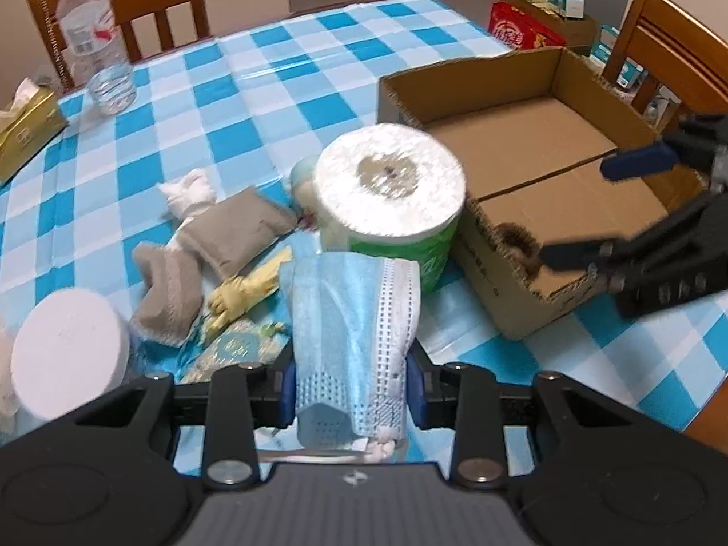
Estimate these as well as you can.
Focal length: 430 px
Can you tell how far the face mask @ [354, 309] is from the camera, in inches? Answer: 5.1 in
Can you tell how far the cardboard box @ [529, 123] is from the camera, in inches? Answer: 16.7 in
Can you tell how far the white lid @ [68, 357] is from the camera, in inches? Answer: 8.5 in
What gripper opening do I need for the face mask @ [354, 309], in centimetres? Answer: 3.5 cm
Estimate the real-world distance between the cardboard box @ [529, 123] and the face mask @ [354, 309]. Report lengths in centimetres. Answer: 38.1 cm
